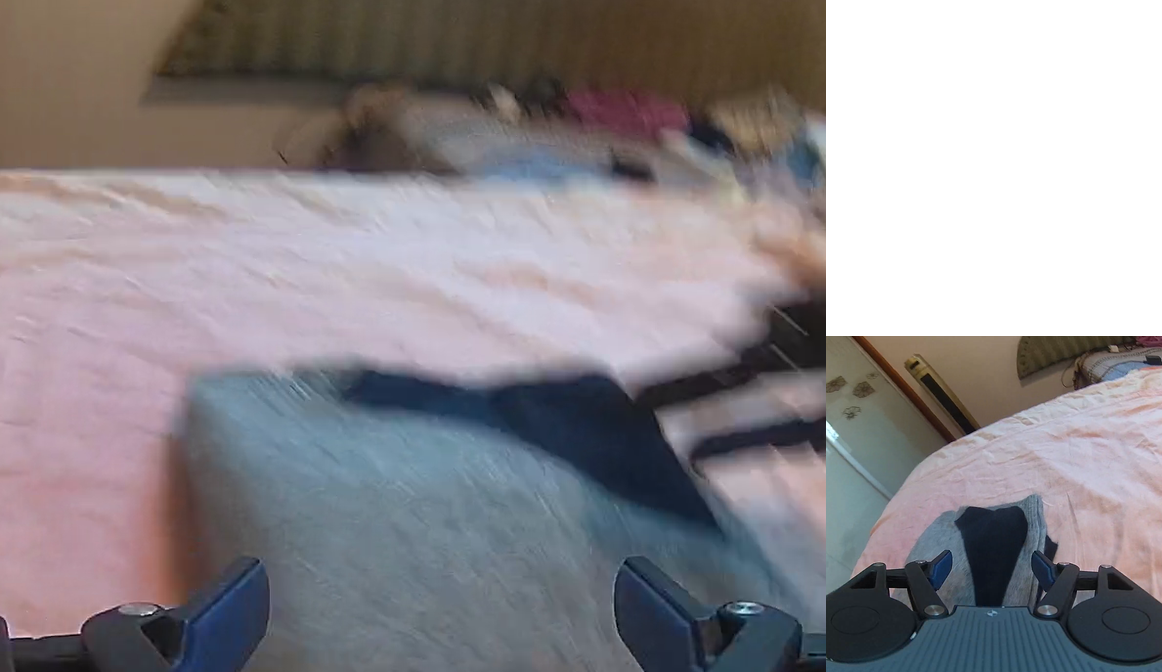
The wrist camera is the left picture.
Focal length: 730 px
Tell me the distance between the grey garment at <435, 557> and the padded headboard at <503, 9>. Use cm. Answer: approximately 139.6 centimetres
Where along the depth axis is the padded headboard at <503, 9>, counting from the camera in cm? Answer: approximately 138.0 centimetres
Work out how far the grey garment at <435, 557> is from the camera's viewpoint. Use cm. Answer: approximately 20.4 centimetres
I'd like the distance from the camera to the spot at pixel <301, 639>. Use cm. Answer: approximately 17.4 centimetres
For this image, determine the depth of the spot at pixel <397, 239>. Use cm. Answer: approximately 54.0 centimetres
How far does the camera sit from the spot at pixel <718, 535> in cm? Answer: approximately 23.5 centimetres
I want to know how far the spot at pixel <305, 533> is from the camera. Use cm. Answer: approximately 20.4 centimetres
